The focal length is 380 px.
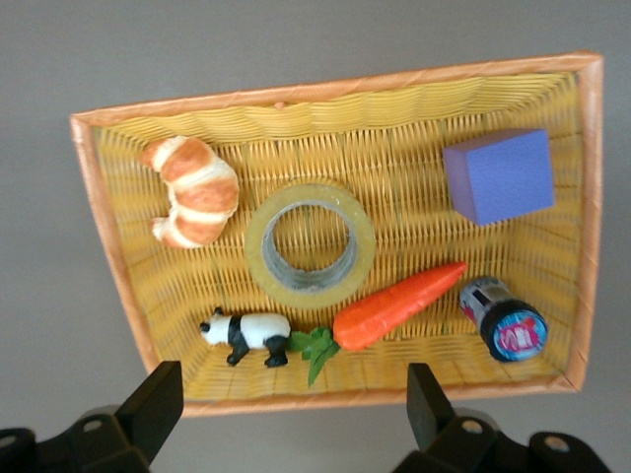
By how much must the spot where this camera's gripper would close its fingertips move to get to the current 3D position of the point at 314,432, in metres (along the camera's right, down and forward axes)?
(0.005, 0.161, 0.279)

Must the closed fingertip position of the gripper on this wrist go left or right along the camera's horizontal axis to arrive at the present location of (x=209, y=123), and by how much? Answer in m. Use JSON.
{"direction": "left", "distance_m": 0.079}

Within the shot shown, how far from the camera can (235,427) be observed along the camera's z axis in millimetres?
444

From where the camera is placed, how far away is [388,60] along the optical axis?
327mm

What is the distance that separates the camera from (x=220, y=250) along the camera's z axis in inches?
14.96

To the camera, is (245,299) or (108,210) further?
(245,299)

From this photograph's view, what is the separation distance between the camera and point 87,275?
1.290ft

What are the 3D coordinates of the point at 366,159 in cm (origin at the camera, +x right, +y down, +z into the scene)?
(4.4, -7.5, 35.0)

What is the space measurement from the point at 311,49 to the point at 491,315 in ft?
0.89

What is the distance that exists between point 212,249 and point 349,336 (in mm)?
158

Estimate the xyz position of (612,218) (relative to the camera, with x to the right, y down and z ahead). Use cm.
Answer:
(28.1, -2.2, 36.2)

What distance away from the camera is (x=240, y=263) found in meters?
0.38

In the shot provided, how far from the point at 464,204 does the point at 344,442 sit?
0.31 metres

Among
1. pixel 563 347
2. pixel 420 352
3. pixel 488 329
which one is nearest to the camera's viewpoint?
pixel 488 329

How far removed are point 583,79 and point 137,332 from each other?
1.356 feet

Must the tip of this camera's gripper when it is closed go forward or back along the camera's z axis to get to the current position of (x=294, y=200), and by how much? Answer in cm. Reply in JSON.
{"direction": "forward", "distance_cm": 14.8}

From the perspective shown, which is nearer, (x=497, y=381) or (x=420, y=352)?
(x=497, y=381)

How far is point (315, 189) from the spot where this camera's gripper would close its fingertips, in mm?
179

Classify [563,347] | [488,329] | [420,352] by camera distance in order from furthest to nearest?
[420,352] → [563,347] → [488,329]

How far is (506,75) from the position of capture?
0.28 meters

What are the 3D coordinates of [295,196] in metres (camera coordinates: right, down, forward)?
(-0.019, -0.036, 0.312)

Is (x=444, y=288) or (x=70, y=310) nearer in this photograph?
(x=444, y=288)

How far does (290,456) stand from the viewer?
1.491 feet

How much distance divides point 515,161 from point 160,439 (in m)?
0.28

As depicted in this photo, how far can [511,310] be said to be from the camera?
1.003ft

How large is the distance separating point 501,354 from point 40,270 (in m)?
0.45

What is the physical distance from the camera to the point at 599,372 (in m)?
0.41
